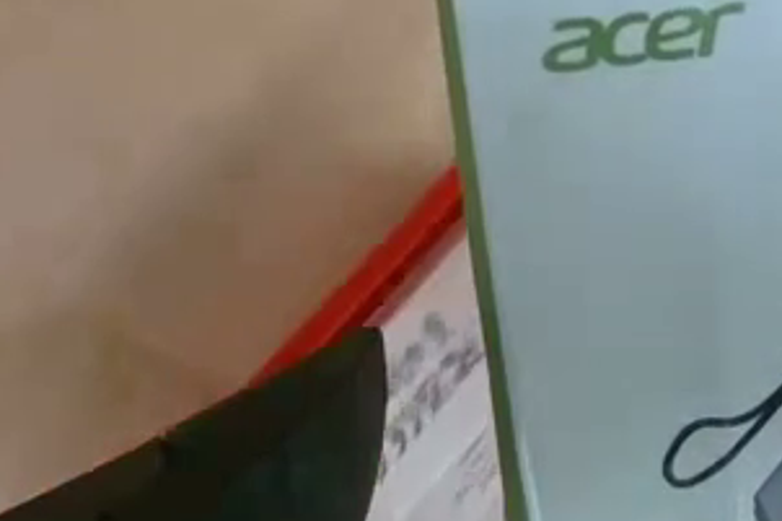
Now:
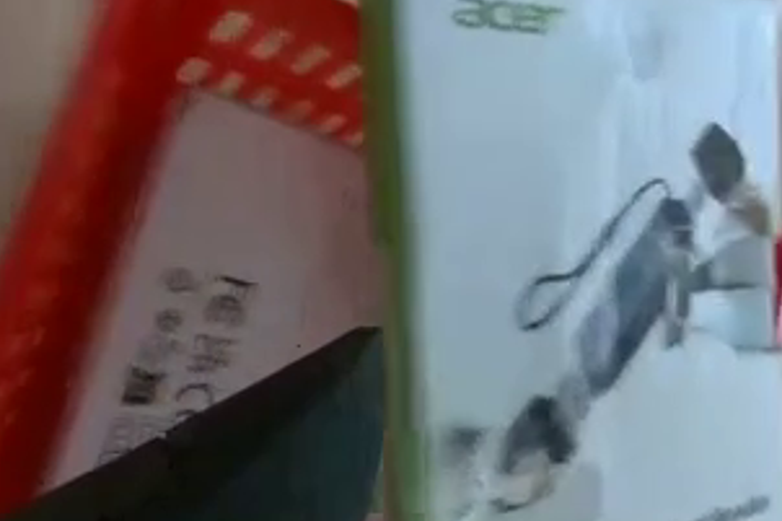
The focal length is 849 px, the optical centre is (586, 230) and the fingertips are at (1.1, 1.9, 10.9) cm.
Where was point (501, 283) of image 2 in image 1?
[642, 429]
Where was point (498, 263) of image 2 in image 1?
[635, 405]
